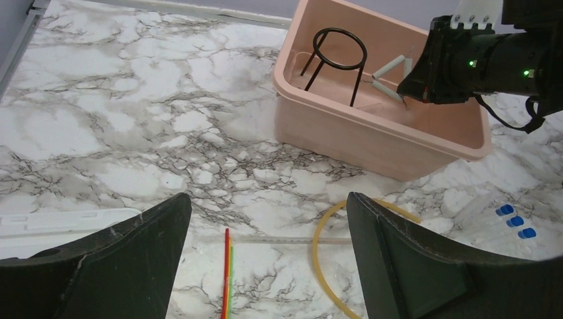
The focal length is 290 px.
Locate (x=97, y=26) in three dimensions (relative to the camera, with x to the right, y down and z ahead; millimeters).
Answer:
(-330, -242, 504)

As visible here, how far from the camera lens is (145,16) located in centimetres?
53.6

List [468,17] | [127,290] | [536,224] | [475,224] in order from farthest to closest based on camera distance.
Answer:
[536,224], [475,224], [468,17], [127,290]

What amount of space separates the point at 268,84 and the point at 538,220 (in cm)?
54.1

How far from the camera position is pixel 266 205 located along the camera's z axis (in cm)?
41.8

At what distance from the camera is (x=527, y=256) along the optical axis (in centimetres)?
46.2

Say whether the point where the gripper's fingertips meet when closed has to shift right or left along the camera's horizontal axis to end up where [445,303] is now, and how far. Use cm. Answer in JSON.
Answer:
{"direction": "right", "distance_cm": 4.3}

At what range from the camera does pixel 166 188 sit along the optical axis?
39.9 centimetres

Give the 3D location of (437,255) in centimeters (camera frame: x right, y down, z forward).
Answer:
(3.7, 2.2, 6.9)

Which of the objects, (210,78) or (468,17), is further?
(210,78)

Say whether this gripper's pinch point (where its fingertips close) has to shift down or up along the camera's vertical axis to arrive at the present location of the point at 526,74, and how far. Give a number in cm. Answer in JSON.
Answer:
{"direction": "up", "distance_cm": 9.6}

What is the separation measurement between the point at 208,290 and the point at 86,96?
34.4 centimetres

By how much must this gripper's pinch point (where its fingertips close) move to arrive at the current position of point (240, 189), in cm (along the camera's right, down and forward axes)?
(-5.7, 1.9, 27.1)

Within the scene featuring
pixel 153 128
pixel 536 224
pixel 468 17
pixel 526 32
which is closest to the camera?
pixel 526 32

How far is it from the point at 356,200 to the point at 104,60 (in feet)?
1.68

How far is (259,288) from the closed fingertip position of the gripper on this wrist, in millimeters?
260

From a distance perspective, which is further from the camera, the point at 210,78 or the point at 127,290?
the point at 210,78

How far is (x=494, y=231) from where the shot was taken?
0.44 meters

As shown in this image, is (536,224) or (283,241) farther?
(536,224)

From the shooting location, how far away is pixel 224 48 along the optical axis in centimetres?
53.9

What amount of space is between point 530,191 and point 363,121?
429mm

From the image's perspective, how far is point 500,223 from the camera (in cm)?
42.2

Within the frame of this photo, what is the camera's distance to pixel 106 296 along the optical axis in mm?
76

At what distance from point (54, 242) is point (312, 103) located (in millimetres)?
341

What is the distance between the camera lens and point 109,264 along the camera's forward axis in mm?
77

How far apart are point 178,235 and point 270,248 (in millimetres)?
277

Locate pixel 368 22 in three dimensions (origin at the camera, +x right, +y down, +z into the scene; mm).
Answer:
(131, -219, 444)
